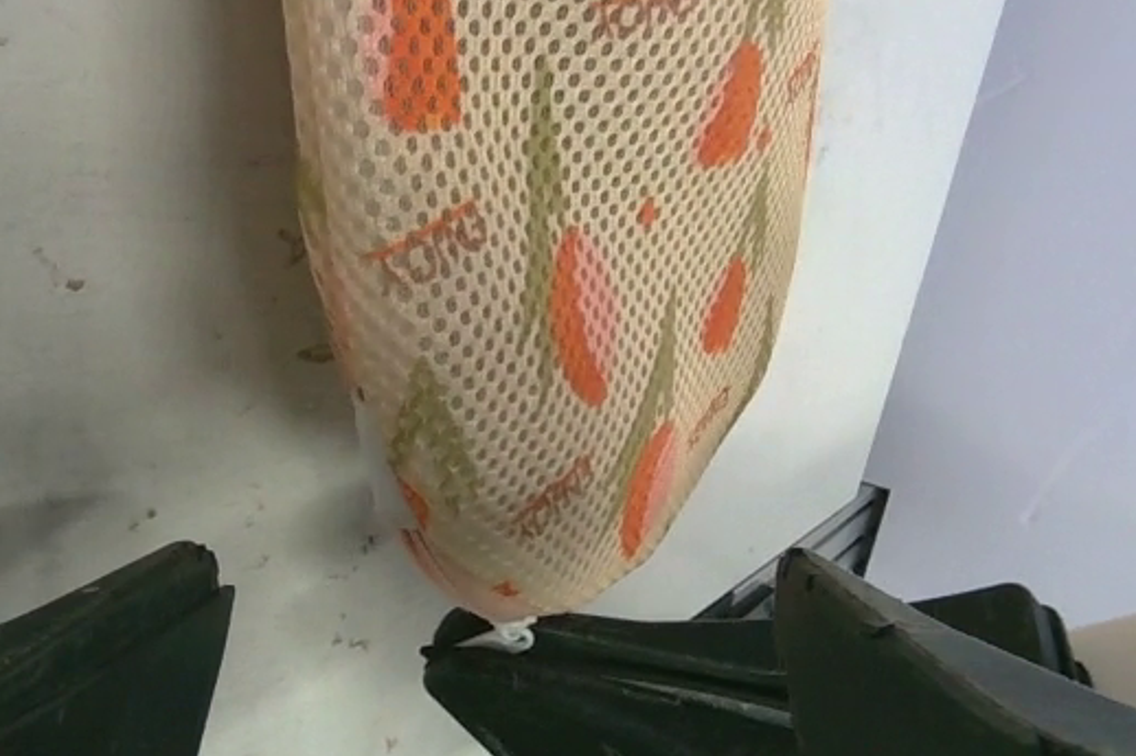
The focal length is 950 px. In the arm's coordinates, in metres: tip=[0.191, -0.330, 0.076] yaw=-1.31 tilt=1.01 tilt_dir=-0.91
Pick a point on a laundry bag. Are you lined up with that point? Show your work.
Laundry bag: at (560, 66)
Where the gripper would land if it went straight down: (433, 538)
Error right in the image ≈ 0.027 m
Error up in the image ≈ 0.069 m
Image right, in the arm's axes = (cos(yaw), sin(yaw)) = (cos(-1.31), sin(-1.31)) = (0.258, -0.966)
Image up, in the arm's axes = (-sin(yaw), cos(yaw)) = (0.966, 0.258)
Move = error right * image right + error up * image up = 0.027 * (0.258, -0.966) + 0.069 * (0.966, 0.258) = (0.074, -0.008) m
Target = tip + move = (0.191, -0.330) + (0.074, -0.008) = (0.265, -0.338) m
Distance to move = sqrt(0.074^2 + (-0.008)^2) = 0.074 m
Lined up (within 0.02 m)? 0.074 >= 0.02, so no
